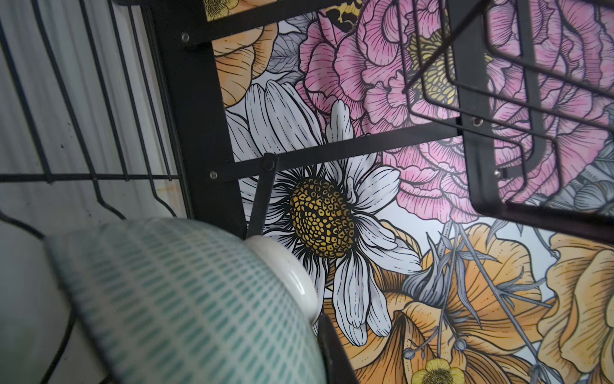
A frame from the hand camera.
> Determine whether pixel column 500, row 16 is located at a distance greater than 10cm from the camera. Reply YES or NO.
YES
> i need the depth for pixel column 301, row 30
Answer in a sentence.
It's 25.6cm away.
> Distance of pixel column 425, row 30 from the lens? Tell me briefly.
Close to 24.1cm.
> Need depth of pixel column 188, row 61 from the camera. Answer in a sentence.
The depth is 16.3cm.
> From the camera's point of view, is pixel column 430, row 337 or pixel column 465, row 153 farther away? Answer in a sentence.
That would be pixel column 430, row 337.
> Length of the straight line joining pixel column 500, row 16 and pixel column 430, row 337? Tell me briefly.
About 35.9cm, straight-line.
